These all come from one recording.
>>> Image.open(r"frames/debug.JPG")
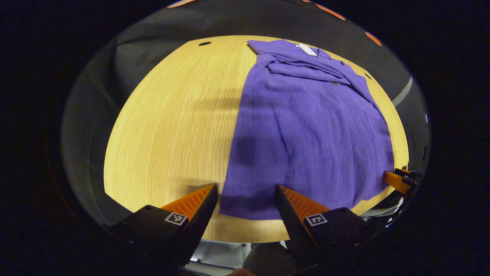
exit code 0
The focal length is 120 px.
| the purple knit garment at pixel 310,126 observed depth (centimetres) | 16.7 |
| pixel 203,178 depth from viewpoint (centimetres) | 15.4 |
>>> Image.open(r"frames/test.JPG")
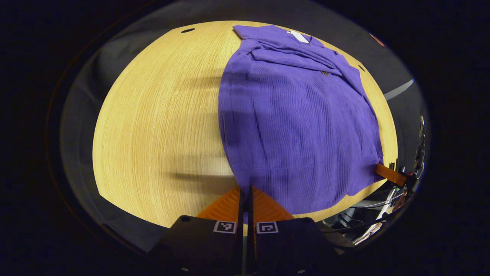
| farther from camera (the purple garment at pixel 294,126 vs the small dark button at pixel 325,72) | small dark button |
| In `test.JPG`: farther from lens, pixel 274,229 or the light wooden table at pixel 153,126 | light wooden table at pixel 153,126 |
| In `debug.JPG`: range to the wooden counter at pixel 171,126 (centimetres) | 18.4 |
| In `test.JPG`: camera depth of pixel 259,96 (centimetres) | 17.2 |
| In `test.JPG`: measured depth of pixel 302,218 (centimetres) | 6.7 |
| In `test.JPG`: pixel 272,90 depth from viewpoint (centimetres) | 17.4 |
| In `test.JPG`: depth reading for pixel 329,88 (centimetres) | 18.5 |
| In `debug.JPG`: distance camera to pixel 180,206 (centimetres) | 8.6 |
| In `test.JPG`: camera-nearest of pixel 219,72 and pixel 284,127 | pixel 284,127 |
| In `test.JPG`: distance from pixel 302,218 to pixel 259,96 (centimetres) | 17.9 |
